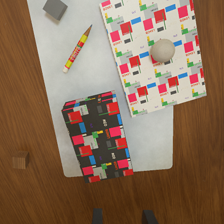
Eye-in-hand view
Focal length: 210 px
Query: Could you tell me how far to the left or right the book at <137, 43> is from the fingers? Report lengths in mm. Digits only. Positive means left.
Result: -57
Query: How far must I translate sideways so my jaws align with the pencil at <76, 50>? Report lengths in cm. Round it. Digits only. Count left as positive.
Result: 5
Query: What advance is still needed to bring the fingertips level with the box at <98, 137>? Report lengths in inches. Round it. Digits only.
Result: 11
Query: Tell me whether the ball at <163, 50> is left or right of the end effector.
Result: right
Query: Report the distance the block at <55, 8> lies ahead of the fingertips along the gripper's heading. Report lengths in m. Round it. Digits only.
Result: 0.31
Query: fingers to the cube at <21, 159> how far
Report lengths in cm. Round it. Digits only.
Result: 40
